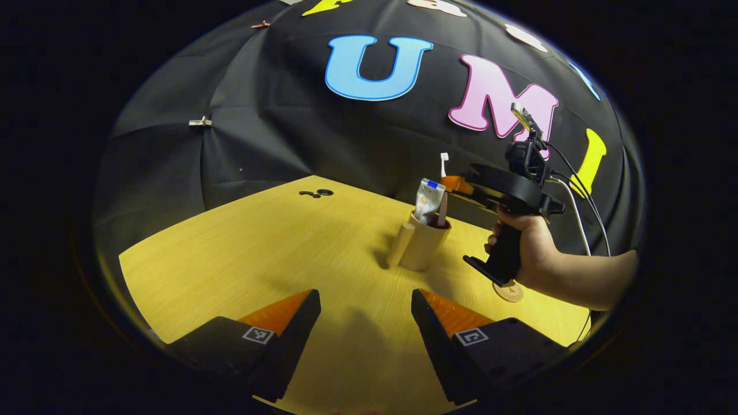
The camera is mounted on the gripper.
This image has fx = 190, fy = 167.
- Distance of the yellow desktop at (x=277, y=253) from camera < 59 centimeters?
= Yes
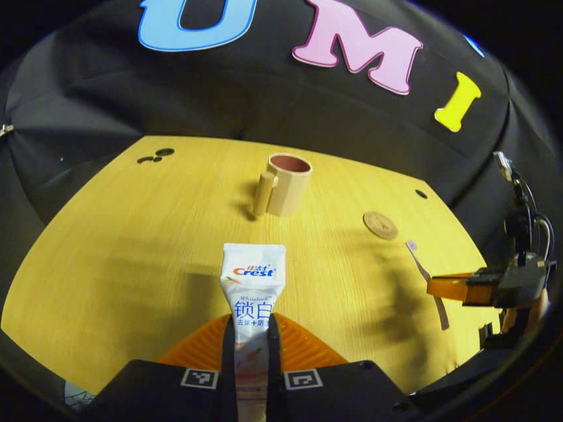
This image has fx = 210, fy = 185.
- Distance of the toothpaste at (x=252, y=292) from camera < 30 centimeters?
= Yes
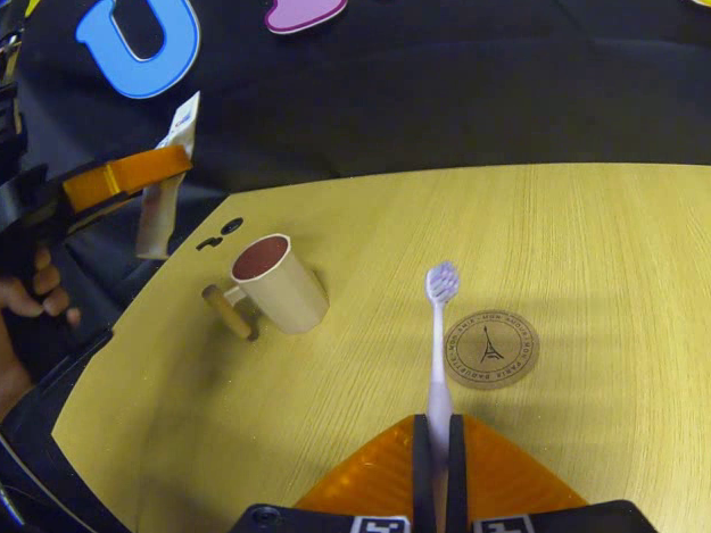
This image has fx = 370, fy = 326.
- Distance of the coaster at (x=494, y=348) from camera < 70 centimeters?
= Yes
